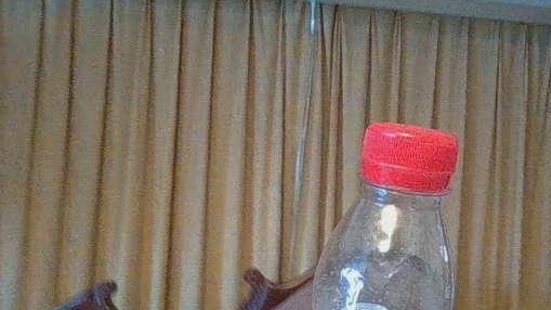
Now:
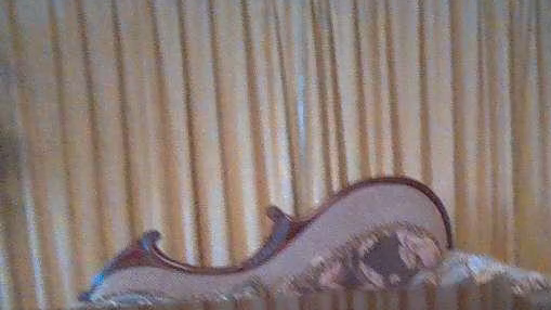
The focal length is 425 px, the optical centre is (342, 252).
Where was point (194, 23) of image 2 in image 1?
[194, 58]
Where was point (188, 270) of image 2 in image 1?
out of view
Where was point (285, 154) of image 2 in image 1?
[275, 207]
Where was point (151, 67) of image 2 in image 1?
[140, 98]
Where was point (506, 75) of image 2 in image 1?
[520, 150]
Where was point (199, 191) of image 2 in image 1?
[175, 237]
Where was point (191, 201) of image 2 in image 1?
[163, 246]
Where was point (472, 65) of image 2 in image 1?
[486, 136]
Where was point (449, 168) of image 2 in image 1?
[453, 241]
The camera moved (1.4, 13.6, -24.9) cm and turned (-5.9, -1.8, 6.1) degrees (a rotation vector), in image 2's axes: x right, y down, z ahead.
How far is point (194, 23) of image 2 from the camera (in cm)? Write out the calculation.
In image 1: (194, 58)
Lens distortion: small
With the camera's turn undone = (194, 58) rotated by (5.9, 1.8, -6.1) degrees = (179, 22)
Disparity in x = 179 - 194 = -15 px
Pixels from centre = 179 - 342 = -163 px
Depth = (focal length * move right - pixels from centre * move ahead) / disparity = (425 * 1.4 - (-163) * (-24.9)) / (-15) = (595 - 4058.7) / (-15) = -3463.7 / (-15) = 230.9 cm
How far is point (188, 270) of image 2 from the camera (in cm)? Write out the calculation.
In image 1: out of view, so can't triangulate
Depth ≈ 192.5 cm
